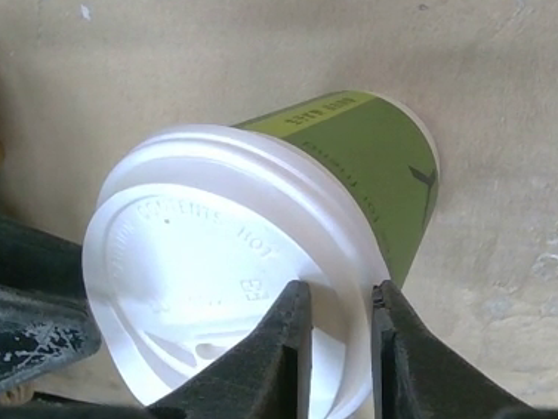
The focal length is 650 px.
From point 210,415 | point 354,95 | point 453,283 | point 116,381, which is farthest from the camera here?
point 116,381

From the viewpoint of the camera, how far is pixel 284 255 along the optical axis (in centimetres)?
14.6

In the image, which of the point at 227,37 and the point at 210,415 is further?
the point at 227,37

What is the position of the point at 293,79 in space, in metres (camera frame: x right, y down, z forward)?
(0.007, -0.052, 0.261)

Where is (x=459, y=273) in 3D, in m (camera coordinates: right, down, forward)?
(0.075, 0.026, 0.260)

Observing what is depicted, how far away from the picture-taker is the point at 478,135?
0.768 ft

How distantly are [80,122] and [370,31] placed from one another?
15.6cm

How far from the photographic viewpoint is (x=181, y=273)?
16.3 centimetres

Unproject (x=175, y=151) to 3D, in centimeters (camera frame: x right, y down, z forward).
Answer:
(-2.4, -1.3, 15.4)

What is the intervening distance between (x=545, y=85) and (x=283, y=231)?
12.7 centimetres

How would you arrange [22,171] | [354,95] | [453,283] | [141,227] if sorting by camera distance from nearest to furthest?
[141,227], [354,95], [453,283], [22,171]

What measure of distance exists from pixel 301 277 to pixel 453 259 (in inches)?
5.10

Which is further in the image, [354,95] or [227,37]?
[227,37]

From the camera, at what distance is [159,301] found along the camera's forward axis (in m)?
0.170

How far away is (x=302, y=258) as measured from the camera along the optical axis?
0.144 m

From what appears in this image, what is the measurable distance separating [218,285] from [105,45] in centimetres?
17.6

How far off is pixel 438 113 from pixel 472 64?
0.87 inches

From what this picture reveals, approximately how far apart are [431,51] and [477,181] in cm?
5.2

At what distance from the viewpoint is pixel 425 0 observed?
22.5 cm

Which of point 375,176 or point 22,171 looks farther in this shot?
point 22,171

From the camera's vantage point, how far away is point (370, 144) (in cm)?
18.7

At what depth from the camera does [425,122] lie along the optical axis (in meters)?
0.242

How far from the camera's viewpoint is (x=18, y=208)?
1.211 feet
